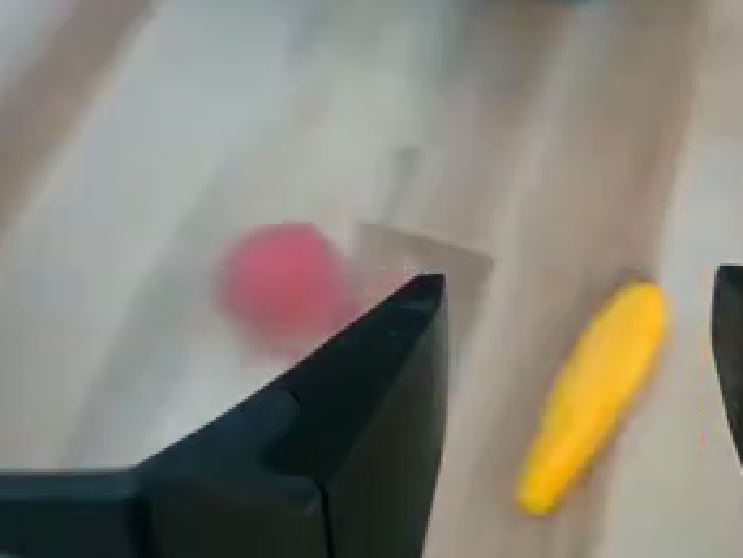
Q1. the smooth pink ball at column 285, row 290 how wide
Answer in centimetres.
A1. 3.1

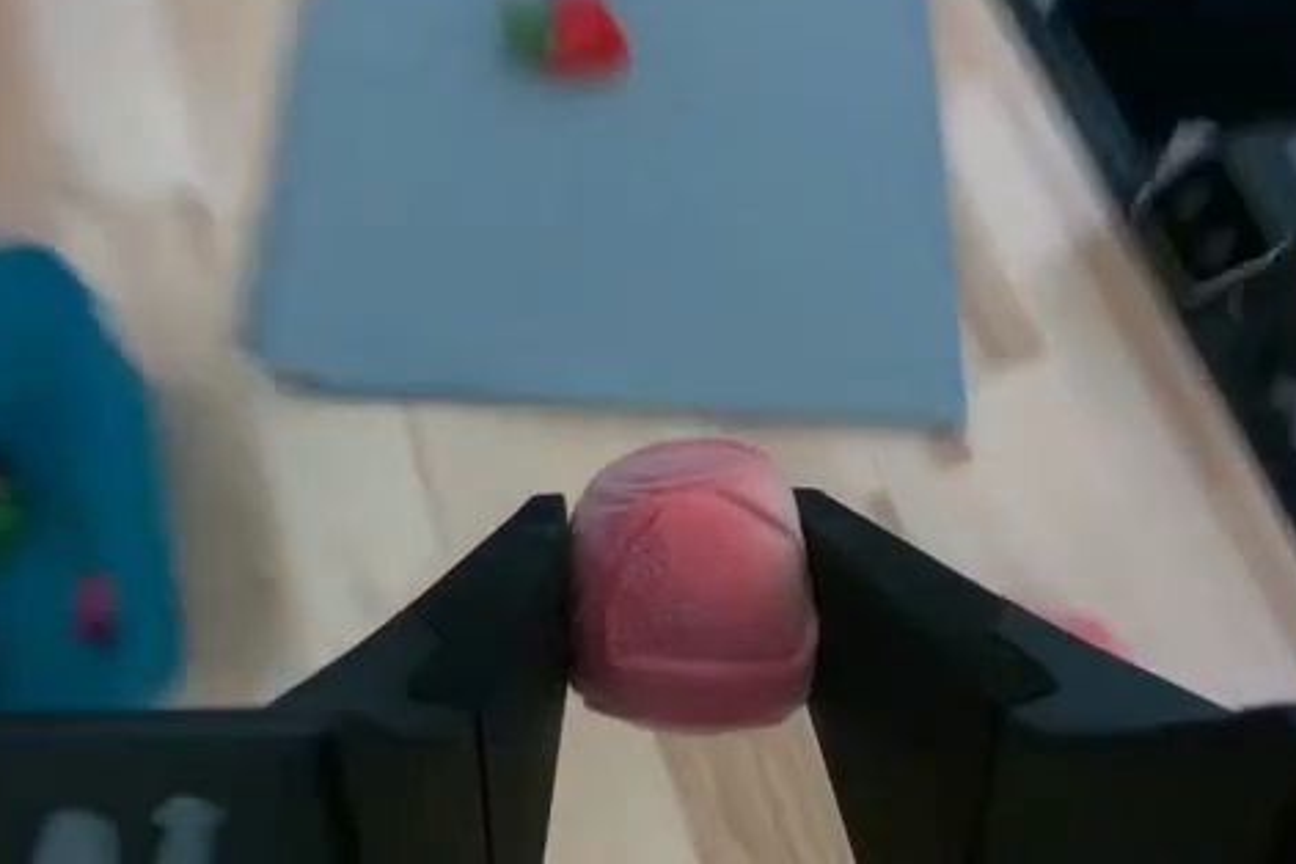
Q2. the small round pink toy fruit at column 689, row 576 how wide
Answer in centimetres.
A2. 2.3

